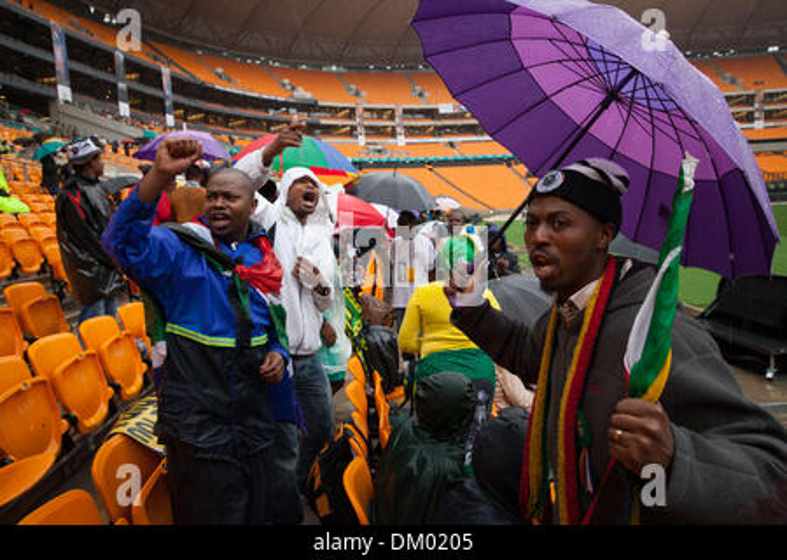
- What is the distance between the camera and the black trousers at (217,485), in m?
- 1.53 m
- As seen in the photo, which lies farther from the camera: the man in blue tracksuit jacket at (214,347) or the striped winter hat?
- the man in blue tracksuit jacket
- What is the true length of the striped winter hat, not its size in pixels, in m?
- 0.21 m
